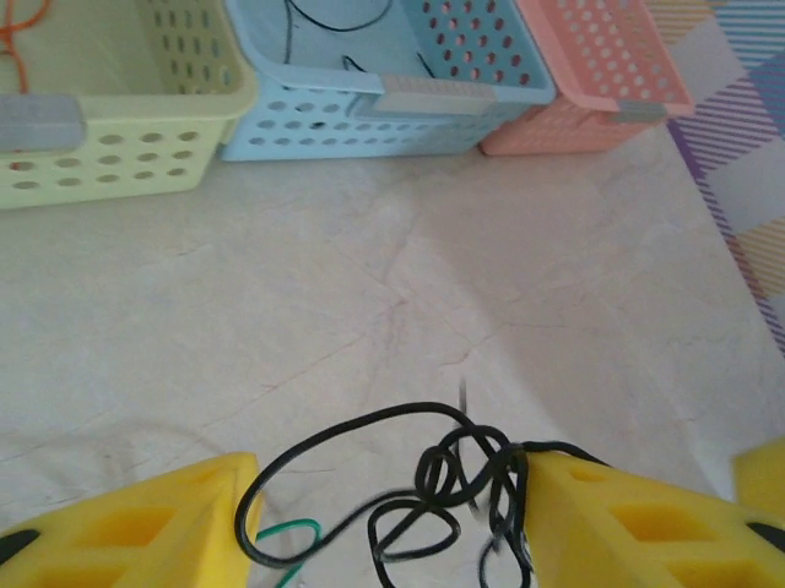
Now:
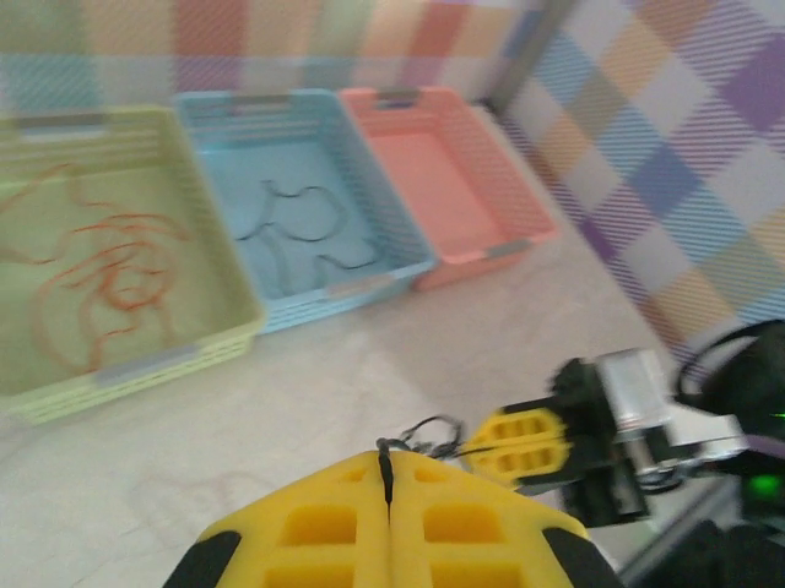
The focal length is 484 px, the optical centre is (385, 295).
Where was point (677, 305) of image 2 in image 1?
[771, 252]
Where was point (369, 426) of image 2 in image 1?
[407, 358]
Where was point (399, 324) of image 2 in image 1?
[457, 198]
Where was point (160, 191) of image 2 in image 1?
out of view
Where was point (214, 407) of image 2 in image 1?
[115, 282]
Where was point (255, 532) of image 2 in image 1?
on the gripper
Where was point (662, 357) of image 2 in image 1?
[753, 314]
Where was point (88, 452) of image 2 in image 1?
out of view
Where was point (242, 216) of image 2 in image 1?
out of view
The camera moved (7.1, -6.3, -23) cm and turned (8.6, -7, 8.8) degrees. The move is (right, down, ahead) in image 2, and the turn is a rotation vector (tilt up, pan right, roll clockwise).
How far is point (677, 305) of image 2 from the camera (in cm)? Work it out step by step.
Same point in image 1: (771, 252)
Lens distortion: small
Corrected for the turn = (771, 252) rotated by (-8.6, 7, -8.8) degrees = (866, 254)
Parallax in x = 866 - 677 = 189 px
Pixels from centre = 866 - 385 = 481 px
Depth = (focal length · move right - pixels from centre · move ahead) / parallax = (484 · 7.1 - 481 · (-23)) / 189 = (3436.4 - (-11063)) / 189 = 14499.4 / 189 = 76.7 cm
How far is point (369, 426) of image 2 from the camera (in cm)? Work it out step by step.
Same point in image 1: (407, 358)
Lens distortion: small
Corrected for the turn = (407, 358) rotated by (-8.6, 7, -8.8) degrees = (484, 426)
Parallax in x = 484 - 369 = 115 px
Pixels from centre = 484 - 385 = 99 px
Depth = (focal length · move right - pixels from centre · move ahead) / parallax = (484 · 7.1 - 99 · (-23)) / 115 = (3436.4 - (-2277)) / 115 = 5713.4 / 115 = 49.7 cm
